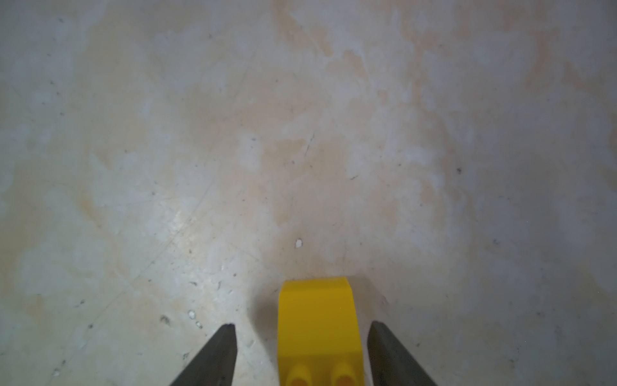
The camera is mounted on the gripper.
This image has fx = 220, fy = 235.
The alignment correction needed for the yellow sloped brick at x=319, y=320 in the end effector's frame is 0.01 metres right and 0.01 metres up.
